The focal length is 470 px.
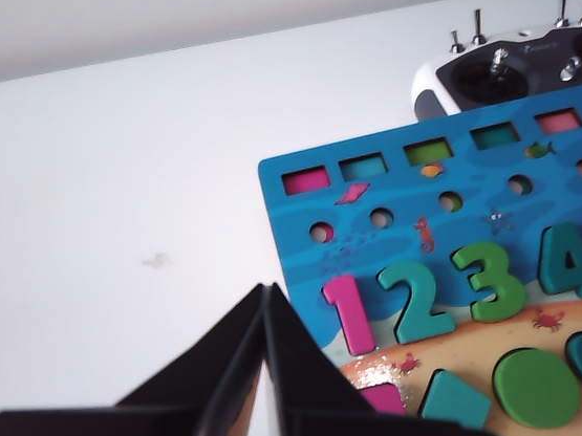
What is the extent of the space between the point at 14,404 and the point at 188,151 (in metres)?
0.20

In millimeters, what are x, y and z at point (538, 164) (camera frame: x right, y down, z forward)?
(127, -28, 246)

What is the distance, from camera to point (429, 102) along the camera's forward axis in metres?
0.32

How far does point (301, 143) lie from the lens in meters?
0.37

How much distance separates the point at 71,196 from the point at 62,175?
1.04 inches

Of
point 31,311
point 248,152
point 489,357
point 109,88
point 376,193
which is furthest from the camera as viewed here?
point 109,88

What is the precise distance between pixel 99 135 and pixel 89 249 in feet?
0.39

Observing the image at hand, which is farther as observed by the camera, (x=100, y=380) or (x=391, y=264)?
(x=100, y=380)

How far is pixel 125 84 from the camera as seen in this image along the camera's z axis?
1.425 ft

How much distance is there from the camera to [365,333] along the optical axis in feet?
0.69

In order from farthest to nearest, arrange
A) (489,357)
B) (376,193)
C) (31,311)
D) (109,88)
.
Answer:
(109,88)
(31,311)
(376,193)
(489,357)

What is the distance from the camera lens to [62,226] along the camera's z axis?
329 mm

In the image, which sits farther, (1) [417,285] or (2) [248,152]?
(2) [248,152]

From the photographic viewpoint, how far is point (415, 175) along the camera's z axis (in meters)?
0.25

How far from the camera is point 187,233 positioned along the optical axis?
1.031 ft

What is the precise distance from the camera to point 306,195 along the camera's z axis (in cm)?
24.3

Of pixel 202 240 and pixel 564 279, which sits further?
pixel 202 240

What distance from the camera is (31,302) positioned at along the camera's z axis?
11.53 inches

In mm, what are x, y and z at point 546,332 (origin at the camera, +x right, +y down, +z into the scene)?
(114, 51, 212)

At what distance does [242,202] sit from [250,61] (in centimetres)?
18.2

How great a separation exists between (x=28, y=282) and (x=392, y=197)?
0.761 ft

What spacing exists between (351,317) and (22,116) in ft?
1.16

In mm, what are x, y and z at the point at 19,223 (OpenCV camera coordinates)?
(-191, 4, 337)
